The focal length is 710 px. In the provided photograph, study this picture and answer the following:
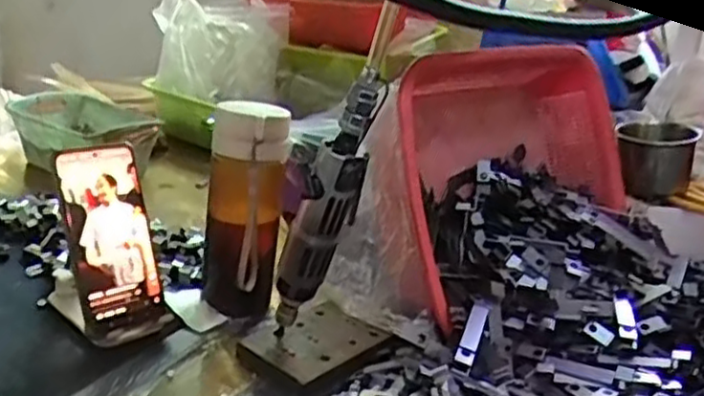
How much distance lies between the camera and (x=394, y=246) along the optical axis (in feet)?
2.23

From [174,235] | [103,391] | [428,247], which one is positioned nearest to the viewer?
[103,391]

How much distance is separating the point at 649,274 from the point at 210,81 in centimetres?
80.5

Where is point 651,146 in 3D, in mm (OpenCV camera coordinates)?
(365, -62, 867)

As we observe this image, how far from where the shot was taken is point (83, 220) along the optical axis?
612 mm

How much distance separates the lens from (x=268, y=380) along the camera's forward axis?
1.980 feet

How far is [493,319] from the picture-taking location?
652mm

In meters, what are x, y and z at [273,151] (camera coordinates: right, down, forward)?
(-0.073, -0.043, 0.659)

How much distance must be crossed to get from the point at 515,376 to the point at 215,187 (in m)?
0.32

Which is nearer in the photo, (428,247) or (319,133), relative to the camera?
(428,247)

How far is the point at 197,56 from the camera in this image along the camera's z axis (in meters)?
1.24

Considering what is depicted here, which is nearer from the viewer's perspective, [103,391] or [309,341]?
[103,391]

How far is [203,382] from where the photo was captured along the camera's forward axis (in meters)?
0.60

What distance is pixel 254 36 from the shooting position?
1243 mm

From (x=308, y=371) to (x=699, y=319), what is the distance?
39.2 cm

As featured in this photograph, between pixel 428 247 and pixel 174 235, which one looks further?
pixel 174 235

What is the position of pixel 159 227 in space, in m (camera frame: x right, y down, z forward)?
(-0.225, 0.034, 0.830)

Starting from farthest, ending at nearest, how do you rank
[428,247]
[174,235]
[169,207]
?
1. [169,207]
2. [174,235]
3. [428,247]

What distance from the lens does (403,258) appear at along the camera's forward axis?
0.67 metres

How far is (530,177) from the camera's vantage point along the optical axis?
0.85m

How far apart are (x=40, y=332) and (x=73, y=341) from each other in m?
0.04

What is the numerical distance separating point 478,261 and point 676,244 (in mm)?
291

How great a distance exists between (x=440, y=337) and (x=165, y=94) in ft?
2.34
